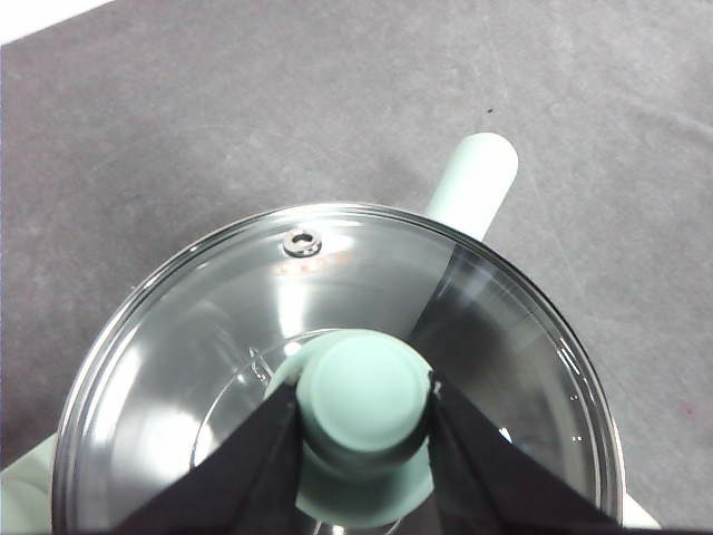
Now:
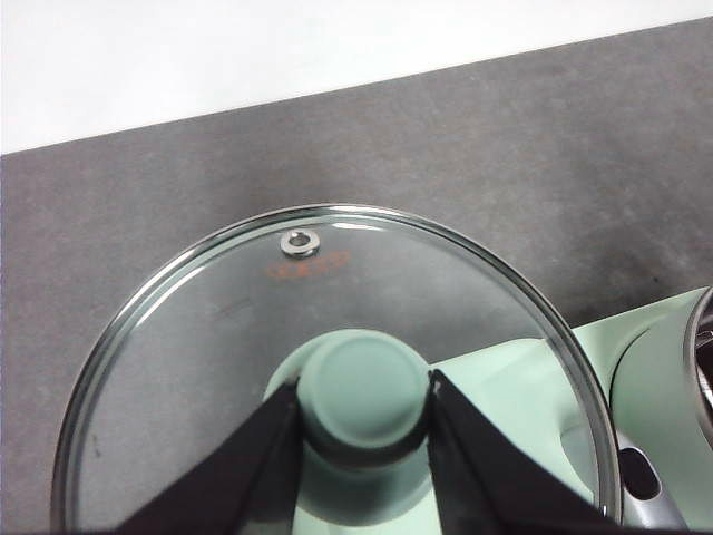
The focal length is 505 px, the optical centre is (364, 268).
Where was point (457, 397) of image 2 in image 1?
on the gripper
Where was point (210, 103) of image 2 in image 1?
out of view
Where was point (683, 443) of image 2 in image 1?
out of view
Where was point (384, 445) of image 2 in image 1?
moved
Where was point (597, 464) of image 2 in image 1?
moved
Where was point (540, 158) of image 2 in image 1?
[105, 150]
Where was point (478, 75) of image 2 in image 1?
[9, 63]
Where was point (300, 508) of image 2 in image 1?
moved
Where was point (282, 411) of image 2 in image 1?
on the gripper
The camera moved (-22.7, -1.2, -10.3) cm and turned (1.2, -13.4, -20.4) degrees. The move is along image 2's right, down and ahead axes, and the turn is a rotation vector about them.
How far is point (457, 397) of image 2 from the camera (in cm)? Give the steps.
Same point in image 1: it moves with the camera, so can't triangulate
Depth by eye ≈ 10.4 cm
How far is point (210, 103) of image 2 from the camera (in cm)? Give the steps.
Same point in image 1: out of view, so can't triangulate
Depth by eye ≈ 47.9 cm
